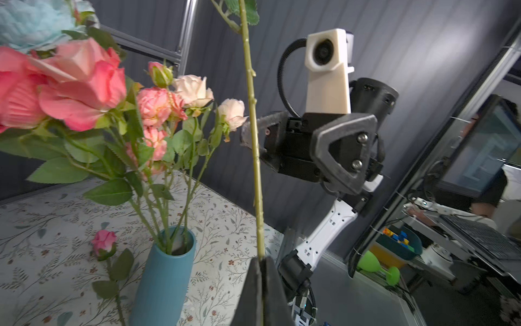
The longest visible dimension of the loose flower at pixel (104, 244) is 6.6 cm.
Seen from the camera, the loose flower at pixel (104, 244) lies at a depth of 44.4 cm.
